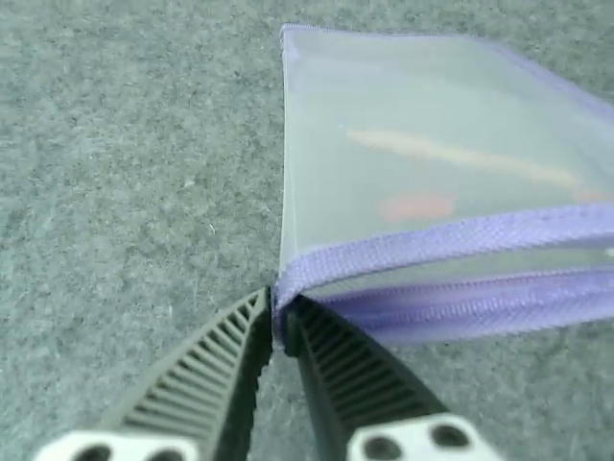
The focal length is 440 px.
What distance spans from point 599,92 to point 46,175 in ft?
0.977

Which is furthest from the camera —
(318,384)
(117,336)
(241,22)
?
(241,22)

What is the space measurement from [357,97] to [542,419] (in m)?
0.179

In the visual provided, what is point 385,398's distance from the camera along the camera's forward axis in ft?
0.284

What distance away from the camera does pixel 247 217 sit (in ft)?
0.665

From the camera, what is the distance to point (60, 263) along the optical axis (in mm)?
189

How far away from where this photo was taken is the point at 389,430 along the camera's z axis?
7.3cm

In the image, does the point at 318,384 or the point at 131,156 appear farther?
the point at 131,156

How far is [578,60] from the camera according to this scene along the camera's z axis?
25.7 centimetres

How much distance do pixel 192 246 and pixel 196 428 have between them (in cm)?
12.4

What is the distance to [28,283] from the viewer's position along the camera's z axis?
18.6 cm

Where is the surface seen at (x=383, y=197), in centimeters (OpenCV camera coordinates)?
(3.9, -1.4, 20.3)

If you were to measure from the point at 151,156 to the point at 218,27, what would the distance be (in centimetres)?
8.9

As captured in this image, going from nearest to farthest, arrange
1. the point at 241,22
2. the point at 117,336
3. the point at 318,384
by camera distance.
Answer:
the point at 318,384 → the point at 117,336 → the point at 241,22

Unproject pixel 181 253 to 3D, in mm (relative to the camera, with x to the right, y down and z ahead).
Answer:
(-53, 12, 196)

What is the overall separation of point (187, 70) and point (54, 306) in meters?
0.133

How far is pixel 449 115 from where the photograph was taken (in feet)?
0.751

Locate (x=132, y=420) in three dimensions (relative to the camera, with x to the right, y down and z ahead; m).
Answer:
(-0.030, 0.035, 0.080)

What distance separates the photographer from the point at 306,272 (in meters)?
0.118

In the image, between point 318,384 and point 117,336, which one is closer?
point 318,384

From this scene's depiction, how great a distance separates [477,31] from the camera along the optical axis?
0.264 metres

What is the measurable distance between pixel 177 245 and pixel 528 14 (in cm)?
24.3
